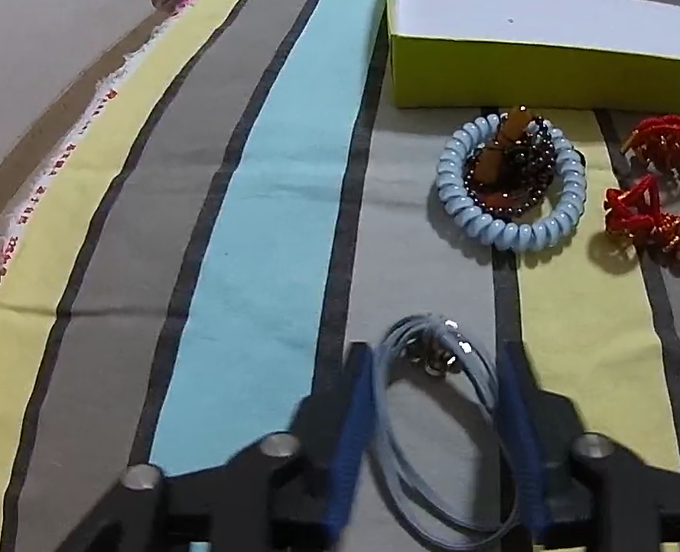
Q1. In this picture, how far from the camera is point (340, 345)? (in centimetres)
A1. Its depth is about 13.4 cm.

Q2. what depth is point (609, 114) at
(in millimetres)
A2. I'd say 172 mm.

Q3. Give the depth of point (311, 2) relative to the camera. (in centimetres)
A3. That's 25.4 cm.

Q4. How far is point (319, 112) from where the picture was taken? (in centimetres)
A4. 18.9 cm, roughly.

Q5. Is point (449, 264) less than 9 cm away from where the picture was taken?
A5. no

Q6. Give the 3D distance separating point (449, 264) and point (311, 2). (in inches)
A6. I get 8.0 in.

